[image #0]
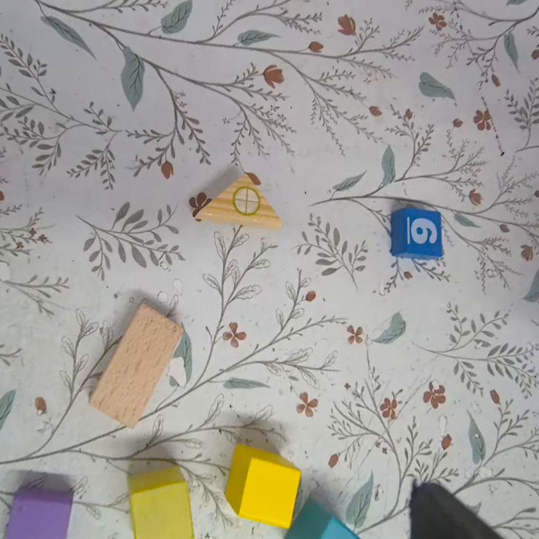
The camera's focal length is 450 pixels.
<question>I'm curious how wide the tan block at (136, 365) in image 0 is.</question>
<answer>It measures about 31 millimetres.</answer>
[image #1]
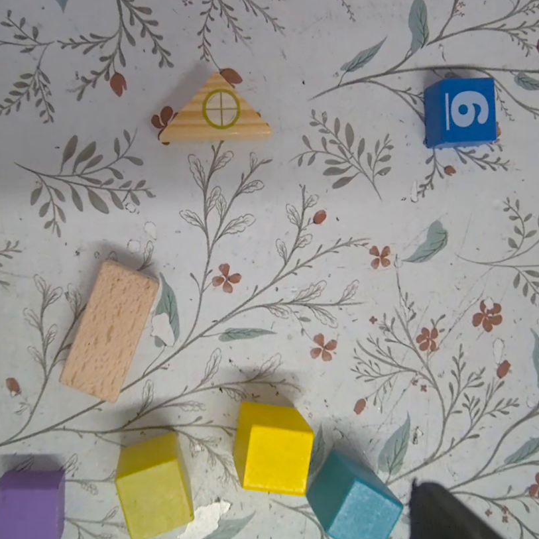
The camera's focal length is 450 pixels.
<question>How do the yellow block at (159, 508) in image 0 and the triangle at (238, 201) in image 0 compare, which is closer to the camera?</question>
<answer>The yellow block is closer.</answer>
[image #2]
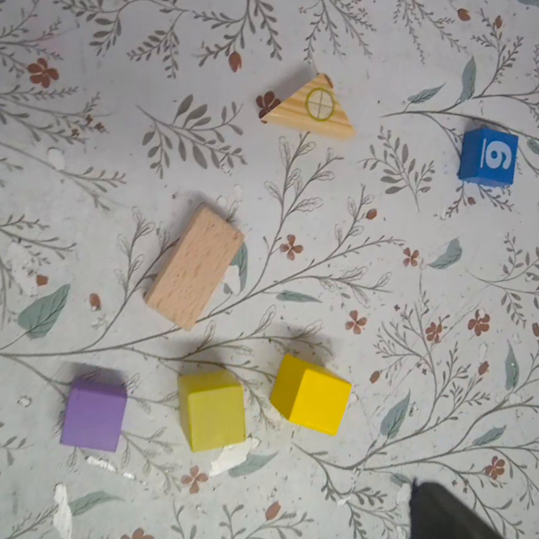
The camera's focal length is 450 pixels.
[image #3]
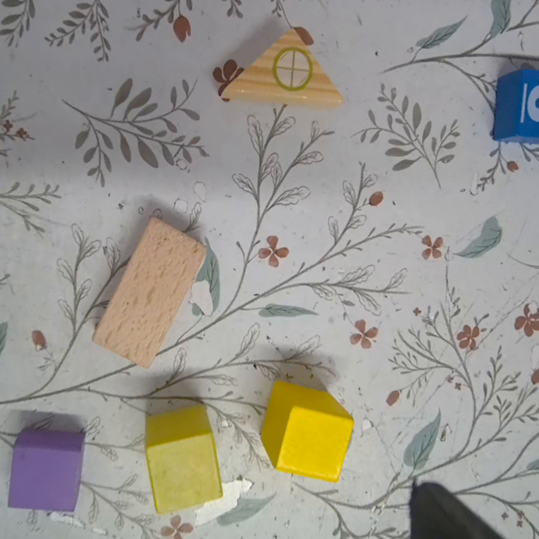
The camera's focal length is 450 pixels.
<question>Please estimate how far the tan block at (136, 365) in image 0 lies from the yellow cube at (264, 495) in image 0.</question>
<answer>96 millimetres or so.</answer>
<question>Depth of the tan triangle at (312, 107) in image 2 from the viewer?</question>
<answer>259 millimetres or so.</answer>
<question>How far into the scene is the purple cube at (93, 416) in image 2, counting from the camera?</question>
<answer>It's about 235 millimetres away.</answer>
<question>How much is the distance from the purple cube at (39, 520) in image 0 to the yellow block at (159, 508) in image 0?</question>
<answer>Estimated: 62 millimetres.</answer>
